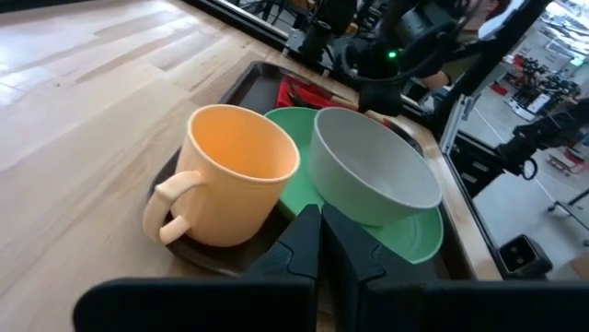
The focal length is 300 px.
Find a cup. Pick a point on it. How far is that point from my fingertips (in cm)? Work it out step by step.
Where the fingertips would meet: at (324, 220), depth: about 11.0 cm
Cup: at (240, 158), depth: about 28.2 cm
Forward = object depth - fingertip depth = 28.2 - 11.0 = 17.2 cm
Right of the fingertips: about -6.3 cm
Down from the fingertips: about -2.9 cm
Total distance = sqrt(forward^2 + right^2 + down^2) = sqrt(17.2^2 + (-6.3)^2 + (-2.9)^2) = 18.5 cm
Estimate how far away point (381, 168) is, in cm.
42.2
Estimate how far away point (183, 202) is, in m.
0.217
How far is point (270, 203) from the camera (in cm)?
23.2
